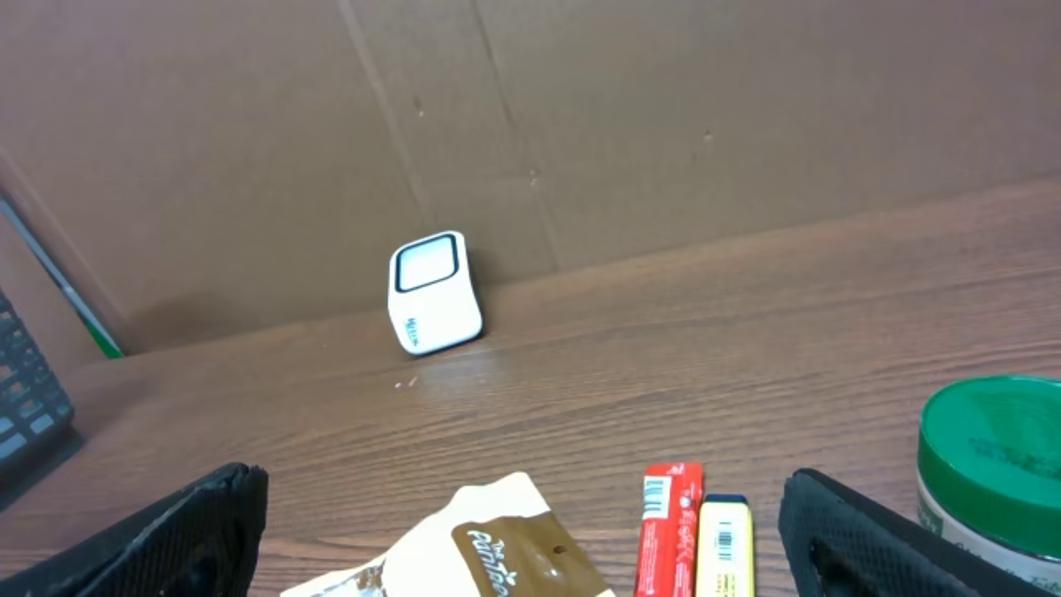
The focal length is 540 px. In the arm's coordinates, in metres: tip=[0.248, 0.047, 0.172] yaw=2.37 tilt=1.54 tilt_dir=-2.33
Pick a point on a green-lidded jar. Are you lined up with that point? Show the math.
Green-lidded jar: pixel (988, 450)
Spot straight below the gripper: below the image
Offset right in the image ~ 0.132 m
Offset up in the image ~ 0.068 m
Image right, in the arm's axes = (cos(yaw), sin(yaw)) = (cos(2.37), sin(2.37)) = (-0.717, 0.697)
Image up, in the arm's axes = (-sin(yaw), cos(yaw)) = (-0.697, -0.717)
Move = offset right * image right + offset up * image up = 0.132 * (-0.717, 0.697) + 0.068 * (-0.697, -0.717) = (-0.142, 0.043) m
New position = tip + move = (0.248, 0.047) + (-0.142, 0.043) = (0.106, 0.090) m
Length of the move = sqrt((-0.142)**2 + 0.043**2) = 0.148 m
Lined up (within 0.02 m)? 0.148 >= 0.02, so no
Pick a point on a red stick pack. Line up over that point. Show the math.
Red stick pack: pixel (668, 528)
Spot straight below the gripper: below the image
Offset right in the image ~ 0.022 m
Offset up in the image ~ 0.126 m
Image right, in the arm's axes = (cos(yaw), sin(yaw)) = (cos(2.37), sin(2.37)) = (-0.717, 0.697)
Image up, in the arm's axes = (-sin(yaw), cos(yaw)) = (-0.697, -0.717)
Move = offset right * image right + offset up * image up = 0.022 * (-0.717, 0.697) + 0.126 * (-0.697, -0.717) = (-0.104, -0.075) m
New position = tip + move = (0.248, 0.047) + (-0.104, -0.075) = (0.144, -0.028) m
Length of the move = sqrt((-0.104)**2 + (-0.075)**2) = 0.128 m
Lined up already (within 0.02 m)? 0.128 >= 0.02, so no
